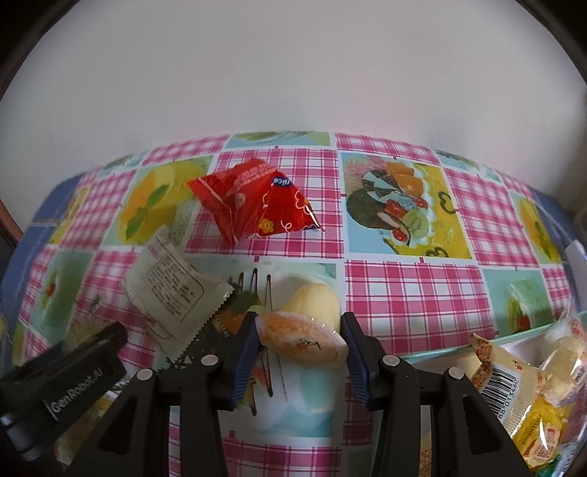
far object the spot at pixel (237, 372) vs the spot at pixel (439, 230):
the spot at pixel (439, 230)
the spot at pixel (242, 382) distance from lens:
3.0 in
measured distance the spot at pixel (237, 372) to the spot at pixel (443, 313):
5.4 in
the spot at pixel (176, 307) depth value:
4.9 in
the spot at pixel (173, 98) observed depth:
8.0 in
